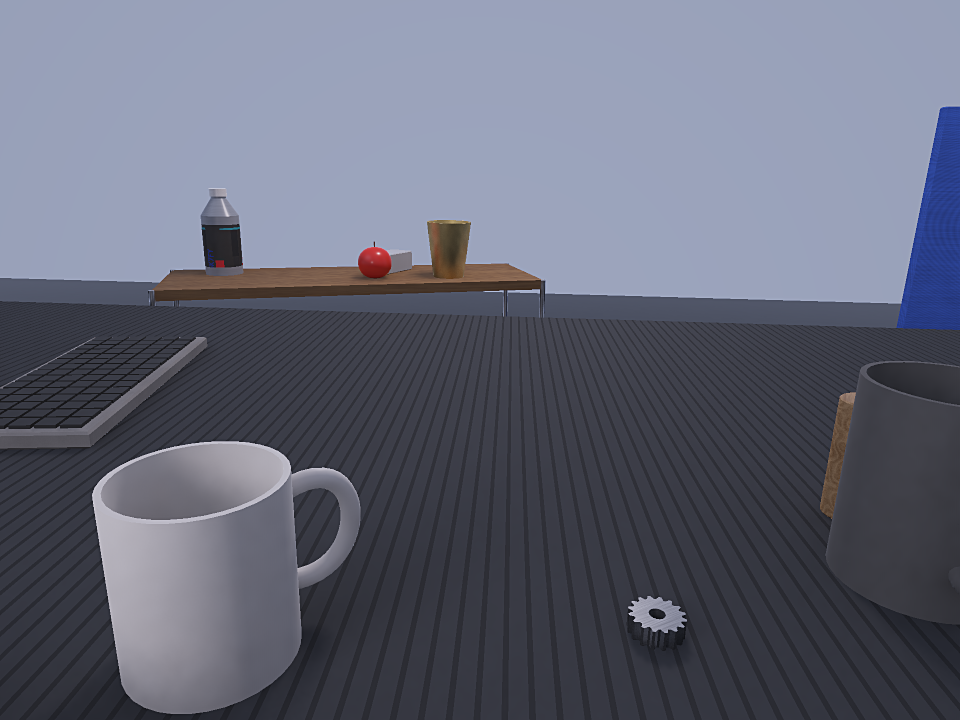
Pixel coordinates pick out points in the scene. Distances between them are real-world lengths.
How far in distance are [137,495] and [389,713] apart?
14.7 centimetres

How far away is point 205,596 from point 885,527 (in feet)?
1.070

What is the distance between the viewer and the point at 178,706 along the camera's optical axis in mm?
271

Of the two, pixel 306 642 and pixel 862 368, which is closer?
pixel 306 642

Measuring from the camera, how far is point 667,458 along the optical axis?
52.4 centimetres

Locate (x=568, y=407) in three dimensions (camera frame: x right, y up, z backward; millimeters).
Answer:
(84, -45, -631)

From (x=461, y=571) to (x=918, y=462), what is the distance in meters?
0.239

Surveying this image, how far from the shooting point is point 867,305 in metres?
4.530

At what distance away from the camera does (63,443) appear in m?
0.516

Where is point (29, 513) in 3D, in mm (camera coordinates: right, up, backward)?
(-286, -98, -423)

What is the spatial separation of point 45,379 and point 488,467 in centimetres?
43.8

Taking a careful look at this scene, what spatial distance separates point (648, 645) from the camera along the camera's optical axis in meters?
0.317

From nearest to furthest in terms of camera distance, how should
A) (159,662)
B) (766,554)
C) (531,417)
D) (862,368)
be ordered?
(159,662) < (862,368) < (766,554) < (531,417)

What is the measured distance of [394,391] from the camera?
66.5cm

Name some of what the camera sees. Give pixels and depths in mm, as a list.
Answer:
- keyboard (89, 390): 599 mm
- mug (210, 571): 258 mm

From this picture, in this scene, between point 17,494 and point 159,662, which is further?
point 17,494

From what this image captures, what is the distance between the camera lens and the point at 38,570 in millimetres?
365

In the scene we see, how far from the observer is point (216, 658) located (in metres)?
0.269
